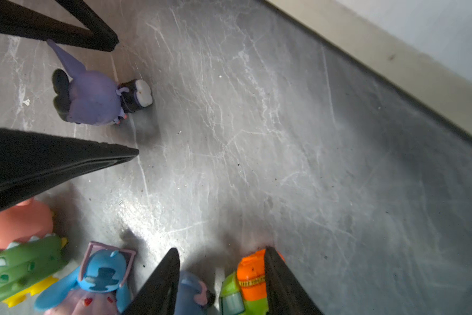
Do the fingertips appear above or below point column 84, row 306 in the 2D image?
In the 2D image, the fingertips are above point column 84, row 306.
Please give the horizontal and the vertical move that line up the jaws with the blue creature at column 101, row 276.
The in-plane displacement between the gripper axis and the blue creature at column 101, row 276 amounts to 7.2 cm to the left and 2.5 cm down.
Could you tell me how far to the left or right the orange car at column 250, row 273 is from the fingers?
The sideways correction needed to align the end effector with the orange car at column 250, row 273 is 1.7 cm to the right.
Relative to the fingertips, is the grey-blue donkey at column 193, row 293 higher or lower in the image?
The grey-blue donkey at column 193, row 293 is lower in the image.
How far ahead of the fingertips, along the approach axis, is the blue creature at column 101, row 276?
For the fingertips to be even with the blue creature at column 101, row 276, the arm must advance 0.6 cm.
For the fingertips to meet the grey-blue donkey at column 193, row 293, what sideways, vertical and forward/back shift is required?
The displacement from the fingertips to the grey-blue donkey at column 193, row 293 in the end-effector frame is 1.5 cm to the left, 2.2 cm down and 0.5 cm back.
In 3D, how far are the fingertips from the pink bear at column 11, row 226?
The pink bear at column 11, row 226 sits 13.6 cm from the gripper's fingertips.
